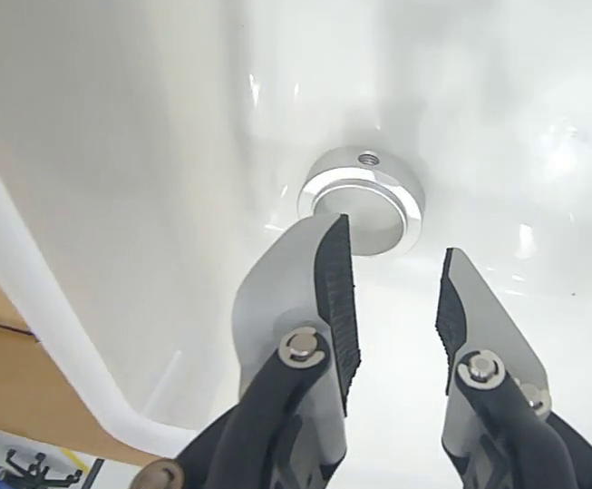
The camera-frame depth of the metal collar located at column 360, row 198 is 0.162 m.
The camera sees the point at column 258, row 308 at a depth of 0.106 m.
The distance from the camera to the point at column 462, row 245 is 0.178 m.
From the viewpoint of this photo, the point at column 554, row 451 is 0.065 m away.
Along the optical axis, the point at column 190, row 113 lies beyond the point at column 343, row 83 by 0.030 m.
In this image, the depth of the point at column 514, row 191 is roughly 0.153 m.
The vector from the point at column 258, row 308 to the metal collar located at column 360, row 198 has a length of 0.073 m.
